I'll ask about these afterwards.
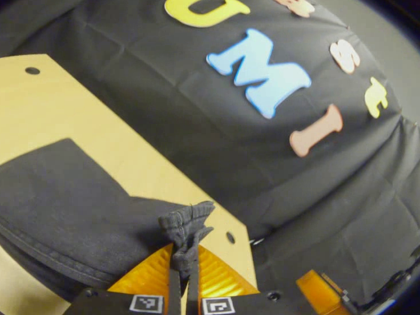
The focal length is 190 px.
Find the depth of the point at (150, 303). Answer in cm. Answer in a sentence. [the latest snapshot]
That's 5.1 centimeters.
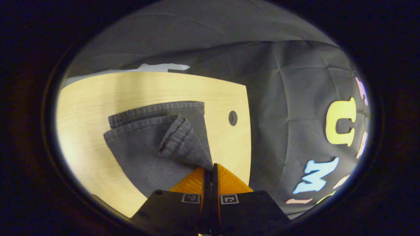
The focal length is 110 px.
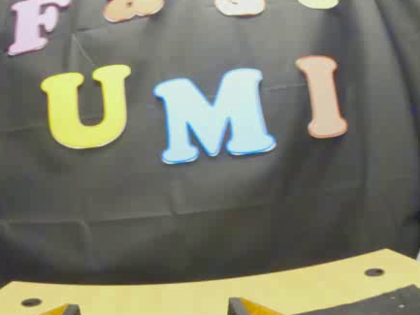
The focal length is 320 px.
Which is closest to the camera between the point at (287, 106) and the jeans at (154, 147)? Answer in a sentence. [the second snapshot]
It's the jeans at (154, 147).
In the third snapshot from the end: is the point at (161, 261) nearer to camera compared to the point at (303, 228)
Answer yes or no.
Yes.
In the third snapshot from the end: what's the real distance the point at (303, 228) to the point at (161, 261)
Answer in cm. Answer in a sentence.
The distance is about 111.9 centimeters.
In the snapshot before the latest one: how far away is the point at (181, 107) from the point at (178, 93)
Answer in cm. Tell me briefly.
Looks like 3.5 centimeters.
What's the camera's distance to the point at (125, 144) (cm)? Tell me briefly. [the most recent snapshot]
Estimated at 102.3 centimeters.
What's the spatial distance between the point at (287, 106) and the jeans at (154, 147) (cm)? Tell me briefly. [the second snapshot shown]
About 66.3 centimeters apart.
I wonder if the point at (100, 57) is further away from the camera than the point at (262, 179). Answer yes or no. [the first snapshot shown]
No.
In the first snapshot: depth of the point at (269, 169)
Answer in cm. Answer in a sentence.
I'd say 81.3 centimeters.
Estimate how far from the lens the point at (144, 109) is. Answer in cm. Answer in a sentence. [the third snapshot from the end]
The camera is 65.4 centimeters from the point at (144, 109).
